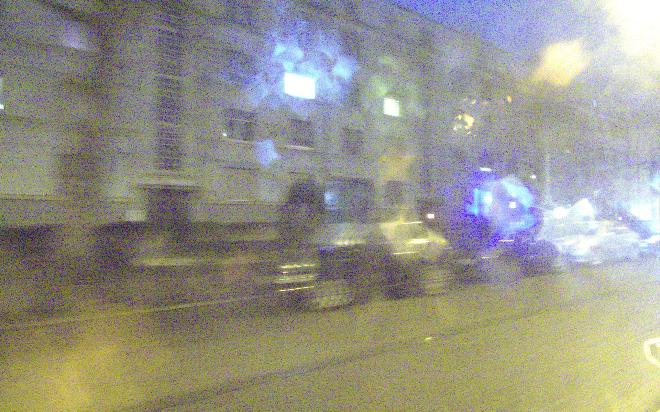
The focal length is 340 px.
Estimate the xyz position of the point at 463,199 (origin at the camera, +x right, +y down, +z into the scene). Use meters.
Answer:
(10.66, -0.70, 27.50)

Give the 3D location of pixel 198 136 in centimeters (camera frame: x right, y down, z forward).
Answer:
(-671, -347, 1697)

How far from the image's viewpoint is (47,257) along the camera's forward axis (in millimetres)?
7655

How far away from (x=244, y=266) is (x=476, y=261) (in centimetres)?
605

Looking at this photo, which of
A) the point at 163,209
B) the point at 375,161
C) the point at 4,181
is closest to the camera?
the point at 4,181

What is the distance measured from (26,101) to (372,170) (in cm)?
1750

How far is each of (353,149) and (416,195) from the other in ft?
19.9

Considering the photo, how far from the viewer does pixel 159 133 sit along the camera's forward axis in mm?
16398

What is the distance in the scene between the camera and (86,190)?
25.8 ft

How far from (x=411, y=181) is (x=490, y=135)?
10276mm

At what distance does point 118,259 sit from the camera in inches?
346

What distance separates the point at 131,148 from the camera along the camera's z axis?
1543cm

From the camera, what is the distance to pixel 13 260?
7.92 m

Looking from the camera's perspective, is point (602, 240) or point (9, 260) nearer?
point (9, 260)

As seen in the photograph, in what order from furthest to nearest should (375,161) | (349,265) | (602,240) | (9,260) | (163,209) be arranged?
(375,161) > (163,209) > (602,240) > (9,260) > (349,265)

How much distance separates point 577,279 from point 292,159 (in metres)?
14.9

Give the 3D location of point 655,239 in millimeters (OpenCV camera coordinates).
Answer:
(12548, 1161, 13157)

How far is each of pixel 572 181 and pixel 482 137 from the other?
15709 millimetres

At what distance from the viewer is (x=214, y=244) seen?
10522mm

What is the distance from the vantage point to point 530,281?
7.47 metres

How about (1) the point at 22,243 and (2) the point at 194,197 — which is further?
(2) the point at 194,197

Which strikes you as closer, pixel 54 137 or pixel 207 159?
pixel 54 137

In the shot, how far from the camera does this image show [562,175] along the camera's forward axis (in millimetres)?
35604
